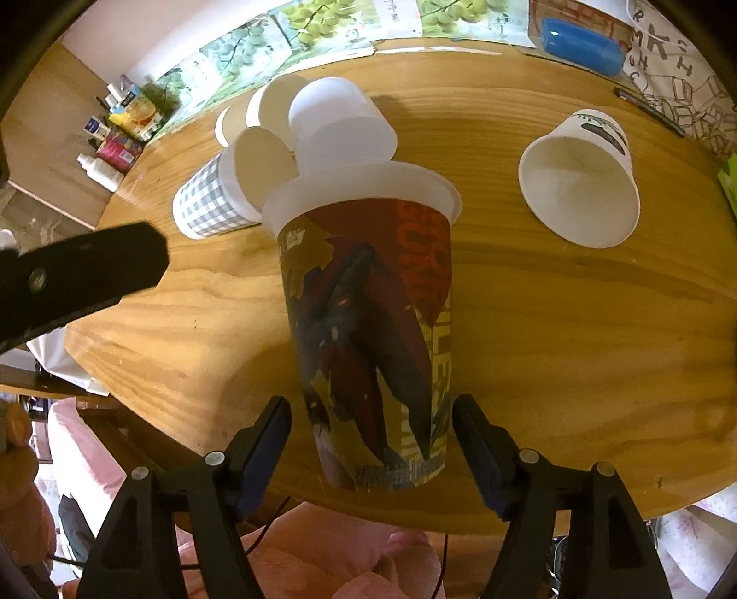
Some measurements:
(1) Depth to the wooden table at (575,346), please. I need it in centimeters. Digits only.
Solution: 13.0
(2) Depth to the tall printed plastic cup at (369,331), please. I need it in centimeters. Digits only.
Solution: 8.5
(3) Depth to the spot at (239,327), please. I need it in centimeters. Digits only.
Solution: 18.3
